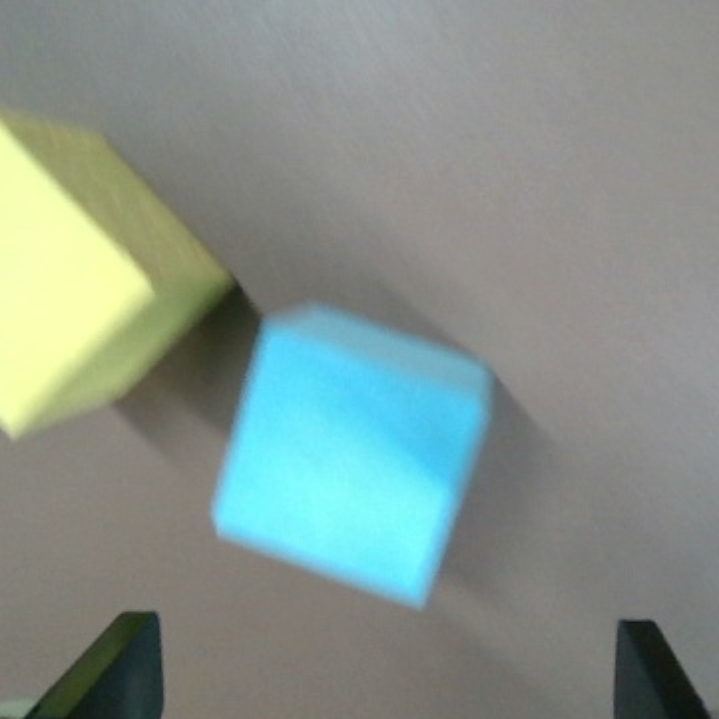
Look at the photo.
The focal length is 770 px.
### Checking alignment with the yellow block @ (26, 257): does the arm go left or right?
I'm going with left.

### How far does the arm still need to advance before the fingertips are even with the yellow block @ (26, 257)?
Around 4.5 centimetres to go.

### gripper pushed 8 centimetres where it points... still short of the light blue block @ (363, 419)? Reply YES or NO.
NO

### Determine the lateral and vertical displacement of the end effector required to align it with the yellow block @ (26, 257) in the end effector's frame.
The alignment correction needed for the yellow block @ (26, 257) in the gripper's own frame is 9.8 centimetres to the left and 8.7 centimetres up.

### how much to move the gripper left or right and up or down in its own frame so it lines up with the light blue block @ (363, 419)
Shift 0.9 centimetres to the left and 4.5 centimetres up.

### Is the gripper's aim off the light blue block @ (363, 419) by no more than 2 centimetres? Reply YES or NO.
NO

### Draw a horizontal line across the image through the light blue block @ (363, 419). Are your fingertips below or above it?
The fingertips appear below the light blue block @ (363, 419) in the image.

